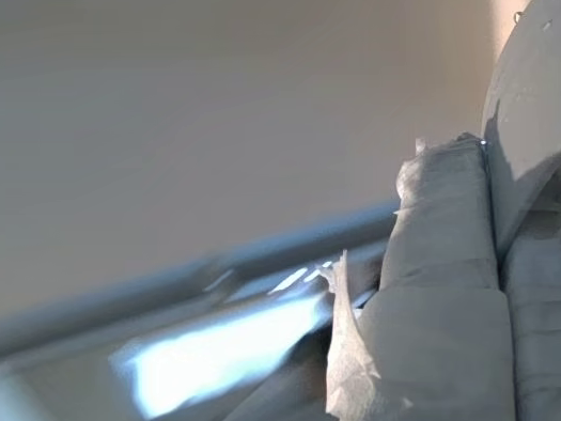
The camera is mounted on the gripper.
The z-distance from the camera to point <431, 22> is 51.0 cm.
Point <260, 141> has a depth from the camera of 55.2 cm.
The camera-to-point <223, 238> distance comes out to 60.5 cm.
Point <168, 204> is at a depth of 57.3 cm.
